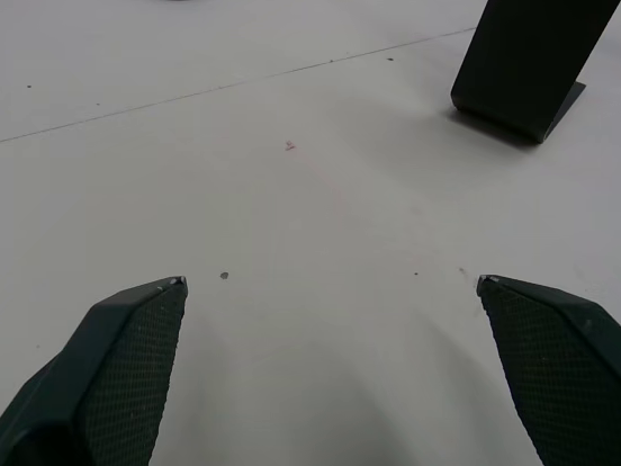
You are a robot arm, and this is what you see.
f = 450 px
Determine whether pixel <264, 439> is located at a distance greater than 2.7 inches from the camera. Yes
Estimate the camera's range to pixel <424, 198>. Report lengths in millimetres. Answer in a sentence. Seen from the camera, pixel <424, 198> lies at a depth of 211 millimetres.
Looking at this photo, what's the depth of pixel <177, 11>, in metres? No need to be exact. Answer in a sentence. Relative to the camera, pixel <177, 11> sits at a depth of 0.36 metres.
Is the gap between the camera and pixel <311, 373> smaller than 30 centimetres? Yes
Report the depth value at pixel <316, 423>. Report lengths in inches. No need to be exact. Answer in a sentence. Looking through the camera, pixel <316, 423> is about 5 inches away.
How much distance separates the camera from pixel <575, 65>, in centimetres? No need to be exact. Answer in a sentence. In camera coordinates, pixel <575, 65> has a depth of 21 centimetres.
